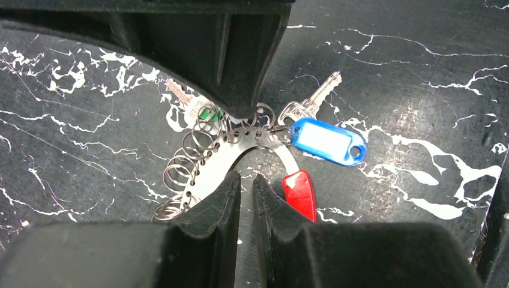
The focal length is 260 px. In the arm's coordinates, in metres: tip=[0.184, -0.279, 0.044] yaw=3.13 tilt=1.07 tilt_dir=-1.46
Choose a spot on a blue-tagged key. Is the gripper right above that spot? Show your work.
Blue-tagged key: at (329, 142)
Going straight down, the gripper lands at: (256, 180)
Offset right in the picture: about 0.050 m
Offset up in the picture: about 0.022 m
Picture right, in the arm's axes = (cos(yaw), sin(yaw)) = (cos(3.13), sin(3.13)) = (-1.000, 0.012)
Picture up, in the arm's axes = (-sin(yaw), cos(yaw)) = (-0.012, -1.000)
Move = offset right * picture right + offset up * picture up = 0.050 * (-1.000, 0.012) + 0.022 * (-0.012, -1.000) = (-0.050, -0.021) m
Target = tip + move = (0.184, -0.279) + (-0.050, -0.021) = (0.134, -0.300) m
Distance to move = sqrt((-0.050)^2 + (-0.021)^2) = 0.054 m
Lined up (within 0.02 m)? 0.054 >= 0.02, so no
